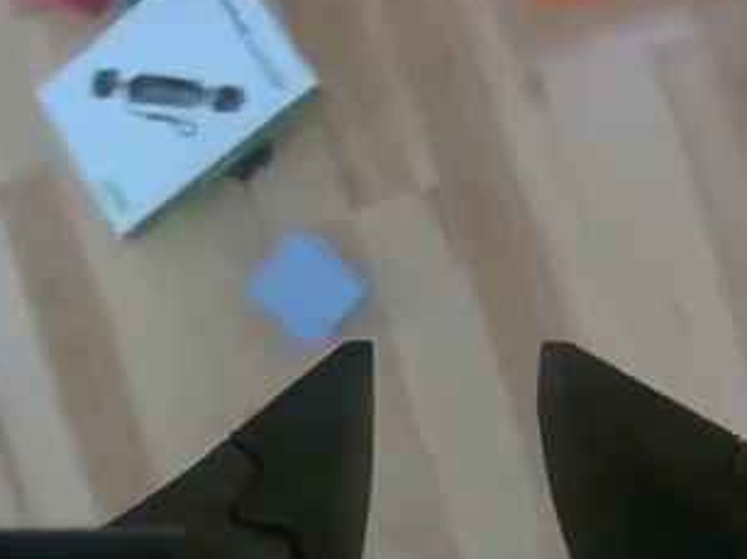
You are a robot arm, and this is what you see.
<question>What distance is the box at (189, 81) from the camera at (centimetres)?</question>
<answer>34.9 cm, roughly.</answer>
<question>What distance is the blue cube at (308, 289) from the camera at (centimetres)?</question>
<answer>36.0 cm, roughly.</answer>
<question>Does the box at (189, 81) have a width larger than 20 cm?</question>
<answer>no</answer>
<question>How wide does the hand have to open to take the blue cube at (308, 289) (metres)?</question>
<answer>About 0.043 m across.</answer>
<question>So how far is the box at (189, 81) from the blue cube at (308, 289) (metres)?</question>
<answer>About 0.106 m, straight-line.</answer>
